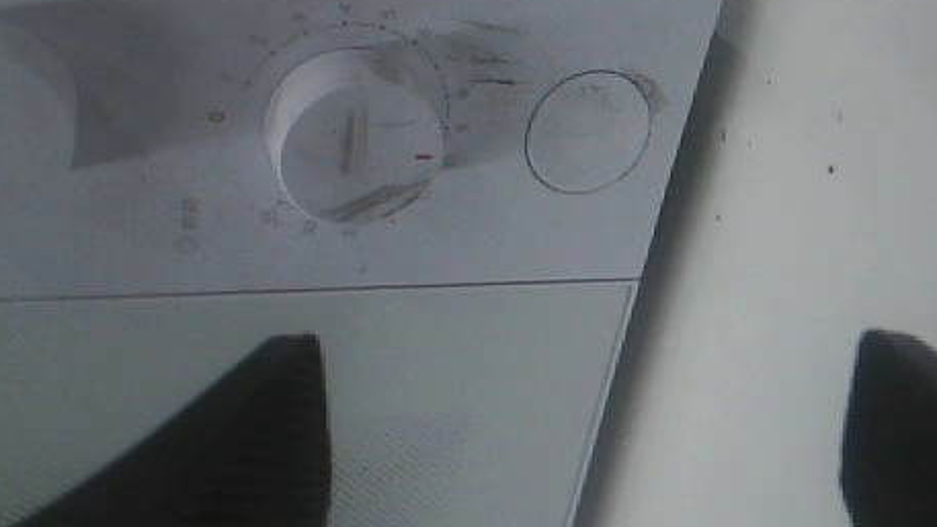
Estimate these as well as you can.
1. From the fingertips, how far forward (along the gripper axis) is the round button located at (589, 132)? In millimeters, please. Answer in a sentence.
Measured along the approach axis, the fingertips are short of the round button located at (589, 132) by 146 millimeters.
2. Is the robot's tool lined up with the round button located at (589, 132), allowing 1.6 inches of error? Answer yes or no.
Yes
